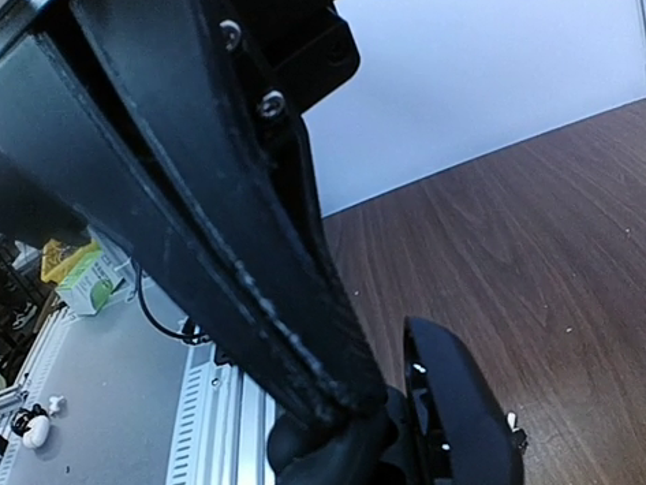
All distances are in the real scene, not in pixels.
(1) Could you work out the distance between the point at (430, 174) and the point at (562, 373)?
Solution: roughly 0.454 m
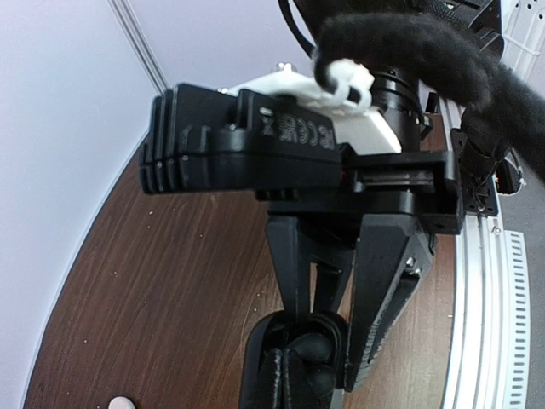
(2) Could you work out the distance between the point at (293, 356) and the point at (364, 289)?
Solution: roughly 0.038 m
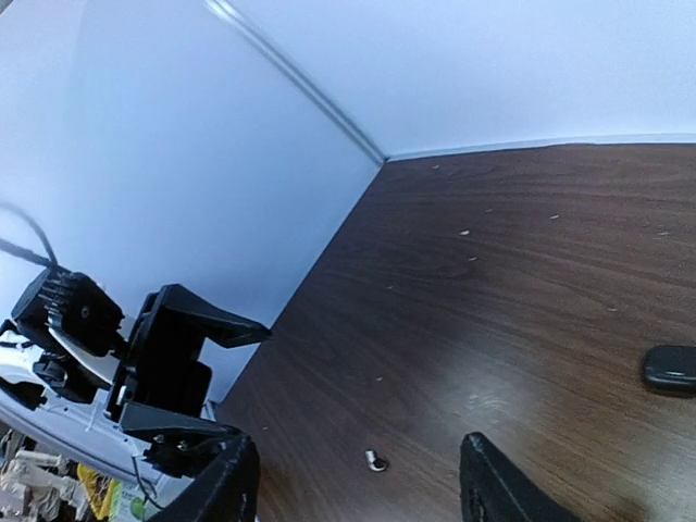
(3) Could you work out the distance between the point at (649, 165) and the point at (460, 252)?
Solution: roughly 0.284 m
